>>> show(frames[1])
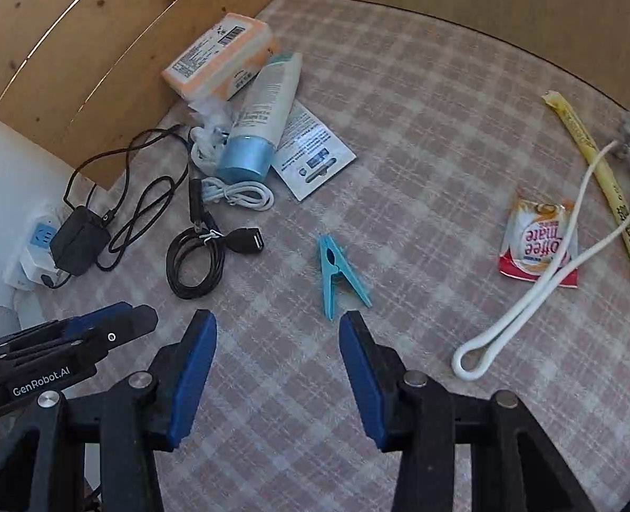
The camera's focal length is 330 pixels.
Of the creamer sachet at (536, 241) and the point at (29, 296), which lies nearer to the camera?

The creamer sachet at (536, 241)

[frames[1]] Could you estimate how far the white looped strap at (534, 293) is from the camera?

Around 0.165 m

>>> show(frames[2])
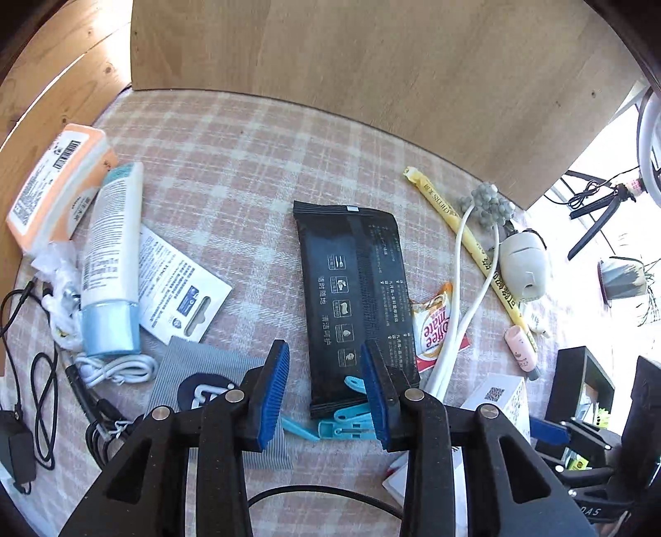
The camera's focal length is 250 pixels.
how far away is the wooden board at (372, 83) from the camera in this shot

Around 0.193 m

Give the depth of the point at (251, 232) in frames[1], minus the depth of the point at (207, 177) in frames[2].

0.080 m

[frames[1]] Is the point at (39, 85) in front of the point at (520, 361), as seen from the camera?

No

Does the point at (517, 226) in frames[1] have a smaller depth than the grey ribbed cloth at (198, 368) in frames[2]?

No

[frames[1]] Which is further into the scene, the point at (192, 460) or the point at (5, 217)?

The point at (5, 217)

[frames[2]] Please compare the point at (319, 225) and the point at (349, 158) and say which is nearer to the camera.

The point at (319, 225)

